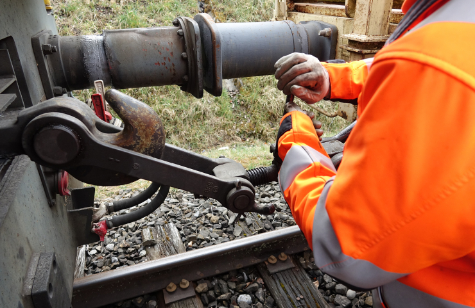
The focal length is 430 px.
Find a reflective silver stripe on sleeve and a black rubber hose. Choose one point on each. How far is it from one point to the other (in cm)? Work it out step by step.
Reflective silver stripe on sleeve: at (339, 259), depth ≈ 77.2 cm
Black rubber hose: at (140, 210), depth ≈ 142.9 cm
Difference across the image ≈ 50.8 cm
Depth difference = 142.9 − 77.2 = 65.7 cm
Distance = √(difference across the image² + depth difference²) = √(50.8² + 65.7²) = 83.0 cm
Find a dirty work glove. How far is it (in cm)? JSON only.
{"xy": [302, 77], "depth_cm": 122.2}
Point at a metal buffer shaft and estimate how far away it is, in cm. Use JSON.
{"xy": [176, 54], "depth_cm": 142.6}
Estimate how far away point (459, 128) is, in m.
0.654
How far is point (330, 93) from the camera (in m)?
1.309
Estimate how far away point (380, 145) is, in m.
0.699
